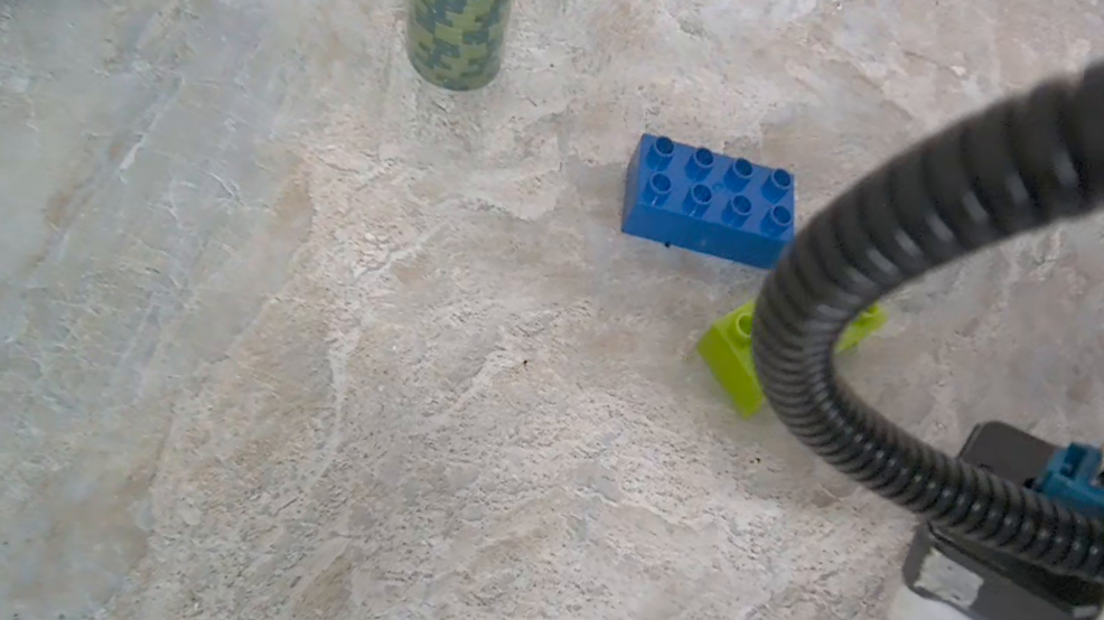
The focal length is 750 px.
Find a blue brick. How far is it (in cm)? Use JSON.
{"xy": [714, 202], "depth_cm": 27.8}
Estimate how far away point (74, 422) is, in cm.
22.3
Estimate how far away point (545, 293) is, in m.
0.271
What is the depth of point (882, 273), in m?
0.066
